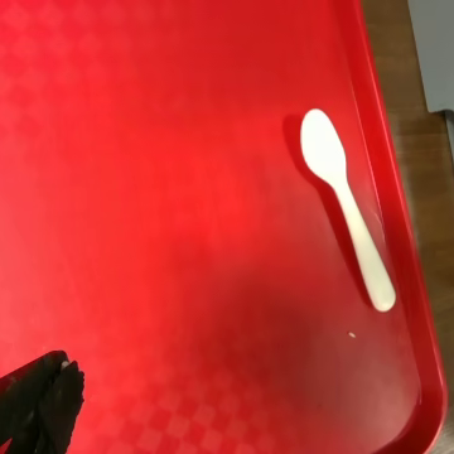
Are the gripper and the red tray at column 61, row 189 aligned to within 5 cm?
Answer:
no
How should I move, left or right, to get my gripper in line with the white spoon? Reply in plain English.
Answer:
Right, judging by the image.
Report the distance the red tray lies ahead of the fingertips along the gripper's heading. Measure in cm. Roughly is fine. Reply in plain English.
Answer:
15 cm or so.
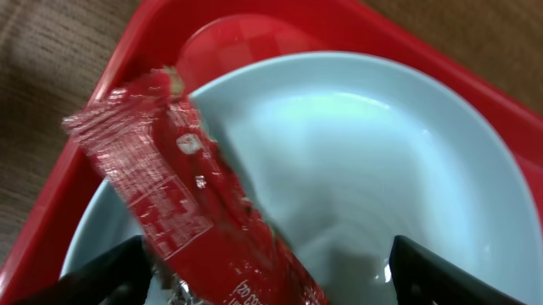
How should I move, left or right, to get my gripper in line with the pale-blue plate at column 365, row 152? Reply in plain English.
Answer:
Right, judging by the image.
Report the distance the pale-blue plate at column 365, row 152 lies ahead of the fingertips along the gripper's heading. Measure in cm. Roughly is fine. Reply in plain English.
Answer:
4 cm or so.
